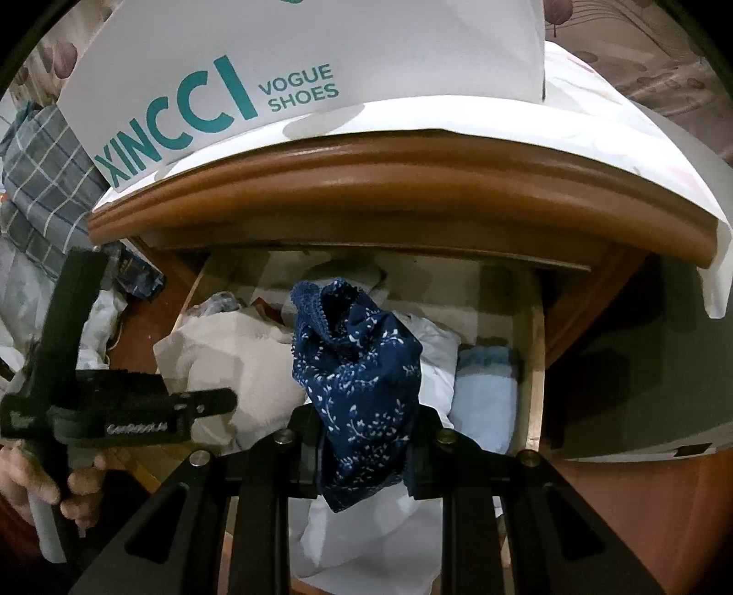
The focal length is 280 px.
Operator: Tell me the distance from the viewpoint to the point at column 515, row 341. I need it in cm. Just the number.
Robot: 24.3
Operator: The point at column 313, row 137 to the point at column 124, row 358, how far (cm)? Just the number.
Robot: 112.7
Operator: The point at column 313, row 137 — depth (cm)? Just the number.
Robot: 8.1
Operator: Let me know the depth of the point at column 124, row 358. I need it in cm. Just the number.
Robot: 75.2
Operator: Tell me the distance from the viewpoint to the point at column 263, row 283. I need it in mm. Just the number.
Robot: 367
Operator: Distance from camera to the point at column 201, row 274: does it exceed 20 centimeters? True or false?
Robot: True.
